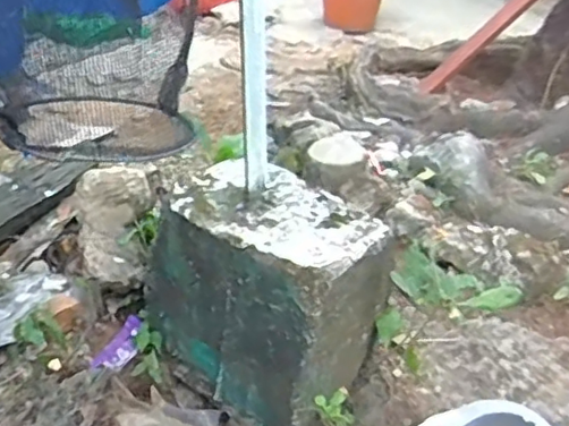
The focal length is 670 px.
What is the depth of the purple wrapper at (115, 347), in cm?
107.9
